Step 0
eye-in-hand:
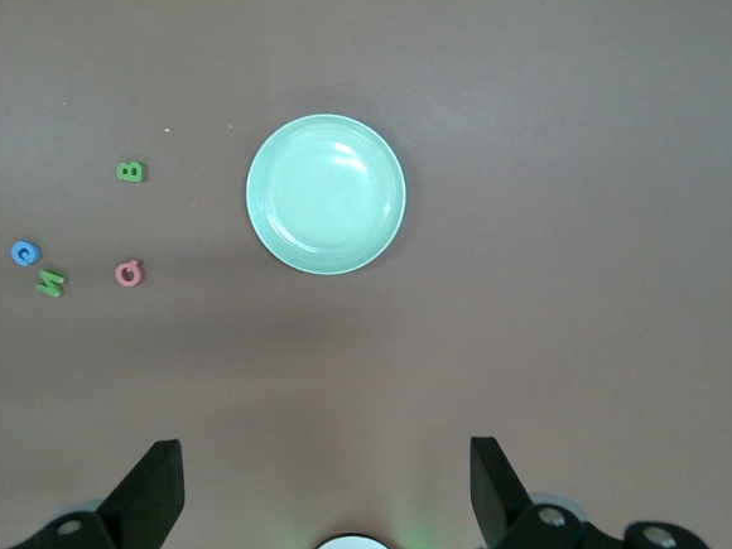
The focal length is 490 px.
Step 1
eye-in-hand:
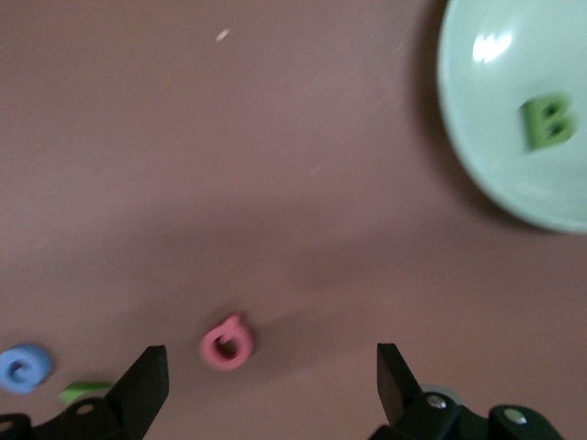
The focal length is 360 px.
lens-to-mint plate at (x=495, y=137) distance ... 21.7 cm
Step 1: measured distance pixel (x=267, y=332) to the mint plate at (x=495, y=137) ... 19.3 cm
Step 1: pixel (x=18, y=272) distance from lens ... 23.2 cm
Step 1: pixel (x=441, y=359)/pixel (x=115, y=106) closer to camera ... pixel (x=115, y=106)
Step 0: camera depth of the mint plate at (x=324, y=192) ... 62.5 cm
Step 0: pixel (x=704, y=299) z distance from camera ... 65.5 cm
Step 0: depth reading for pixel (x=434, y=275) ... 65.0 cm
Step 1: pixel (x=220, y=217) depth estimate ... 22.8 cm
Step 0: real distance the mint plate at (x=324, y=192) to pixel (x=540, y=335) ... 34.7 cm
